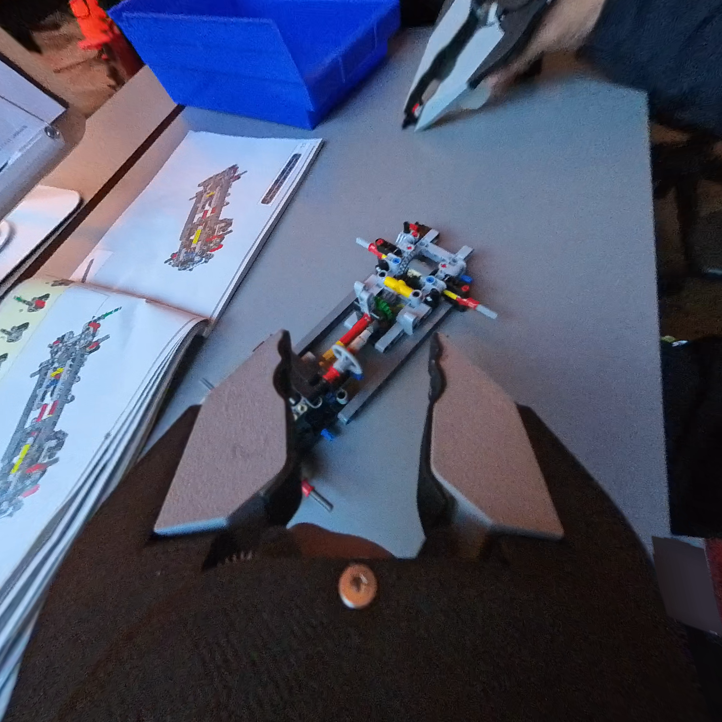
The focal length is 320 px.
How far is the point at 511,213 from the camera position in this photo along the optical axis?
28.2 cm

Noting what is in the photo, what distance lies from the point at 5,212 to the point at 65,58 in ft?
12.337

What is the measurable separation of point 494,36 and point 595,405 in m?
0.330

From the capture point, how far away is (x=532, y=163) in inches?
12.01

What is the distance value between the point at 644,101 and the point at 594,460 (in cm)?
37.0

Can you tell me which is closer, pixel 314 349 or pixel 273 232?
pixel 314 349

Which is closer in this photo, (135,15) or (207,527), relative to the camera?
(207,527)

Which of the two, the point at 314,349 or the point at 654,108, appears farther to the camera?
the point at 654,108

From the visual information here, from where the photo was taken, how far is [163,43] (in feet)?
1.286

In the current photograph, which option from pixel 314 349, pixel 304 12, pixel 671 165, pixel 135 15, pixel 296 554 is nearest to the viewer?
pixel 296 554

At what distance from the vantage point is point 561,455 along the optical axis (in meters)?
0.076

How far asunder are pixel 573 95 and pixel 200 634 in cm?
50.3

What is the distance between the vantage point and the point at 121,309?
11.01 inches

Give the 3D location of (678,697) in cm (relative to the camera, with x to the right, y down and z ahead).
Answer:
(4.2, 4.5, 4.2)

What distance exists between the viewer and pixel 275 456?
0.076 meters

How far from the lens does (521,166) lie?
30.7 centimetres

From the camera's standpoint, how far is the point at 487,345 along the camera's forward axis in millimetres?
230

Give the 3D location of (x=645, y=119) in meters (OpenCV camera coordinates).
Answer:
(0.272, -0.230, 0.307)

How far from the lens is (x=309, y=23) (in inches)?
18.57

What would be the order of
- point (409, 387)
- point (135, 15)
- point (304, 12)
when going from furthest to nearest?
point (304, 12)
point (135, 15)
point (409, 387)

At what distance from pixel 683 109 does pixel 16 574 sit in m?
0.654

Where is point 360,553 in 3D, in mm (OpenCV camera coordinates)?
(0, 100, 164)

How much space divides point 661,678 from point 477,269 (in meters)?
0.254
